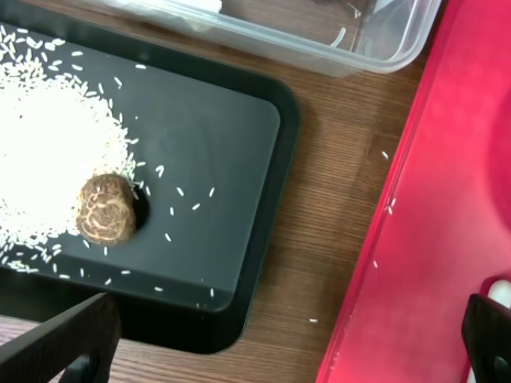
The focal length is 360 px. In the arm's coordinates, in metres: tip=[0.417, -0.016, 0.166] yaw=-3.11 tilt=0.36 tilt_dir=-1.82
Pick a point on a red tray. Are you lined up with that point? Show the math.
Red tray: at (453, 240)
Spot straight below the gripper: (269, 206)
Gap right in the image ≈ 0.149 m
Gap up in the image ≈ -0.030 m
Image right, in the arm's axes = (cos(yaw), sin(yaw)) = (cos(-3.11), sin(-3.11)) = (-1.000, -0.032)
Image up, in the arm's axes = (-sin(yaw), cos(yaw)) = (0.032, -1.000)
Move = gap right · image right + gap up · image up = 0.149 · (-1.000, -0.032) + (-0.030) · (0.032, -1.000) = (-0.150, 0.025) m
Goal = tip + move = (0.417, -0.016) + (-0.150, 0.025) = (0.267, 0.009) m
Distance to move = √((-0.150)² + 0.025²) = 0.152 m
Lined up (within 0.02 m)? 0.152 ≥ 0.02, so no
